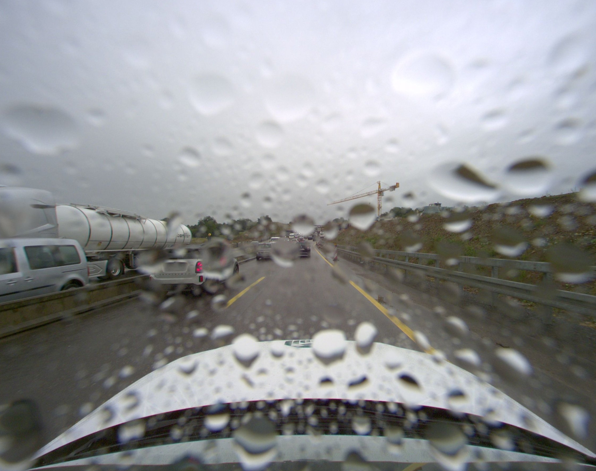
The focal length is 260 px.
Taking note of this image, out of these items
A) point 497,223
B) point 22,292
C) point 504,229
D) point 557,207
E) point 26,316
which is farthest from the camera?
point 497,223

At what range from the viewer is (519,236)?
12.7m

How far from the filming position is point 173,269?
22.2 feet

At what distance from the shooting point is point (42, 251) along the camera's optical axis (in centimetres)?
613

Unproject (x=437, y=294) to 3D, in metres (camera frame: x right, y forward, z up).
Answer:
(4.16, 7.53, -1.73)

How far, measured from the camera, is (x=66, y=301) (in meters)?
5.70

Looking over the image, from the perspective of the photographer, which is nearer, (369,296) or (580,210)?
(369,296)

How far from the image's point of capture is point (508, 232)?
48.0 ft

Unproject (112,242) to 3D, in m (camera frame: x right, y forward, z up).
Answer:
(-9.05, 12.72, -0.33)

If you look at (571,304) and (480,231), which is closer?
(571,304)

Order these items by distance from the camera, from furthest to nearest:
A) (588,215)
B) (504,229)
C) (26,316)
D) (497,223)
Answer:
1. (497,223)
2. (504,229)
3. (588,215)
4. (26,316)

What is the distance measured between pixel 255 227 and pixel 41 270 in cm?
1763

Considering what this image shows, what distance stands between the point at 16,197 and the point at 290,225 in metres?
19.4

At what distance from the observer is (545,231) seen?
12408 millimetres

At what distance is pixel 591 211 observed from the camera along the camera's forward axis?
37.7 ft

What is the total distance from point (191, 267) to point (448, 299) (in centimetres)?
692

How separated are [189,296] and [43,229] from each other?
6.75 meters

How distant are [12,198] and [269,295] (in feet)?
29.0

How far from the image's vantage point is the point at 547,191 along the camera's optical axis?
15035mm

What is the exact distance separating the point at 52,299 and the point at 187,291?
8.45ft

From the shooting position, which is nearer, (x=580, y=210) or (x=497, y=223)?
(x=580, y=210)

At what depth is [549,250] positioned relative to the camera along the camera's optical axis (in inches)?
400

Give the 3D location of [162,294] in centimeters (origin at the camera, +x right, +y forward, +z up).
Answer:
(-354, 675, -153)
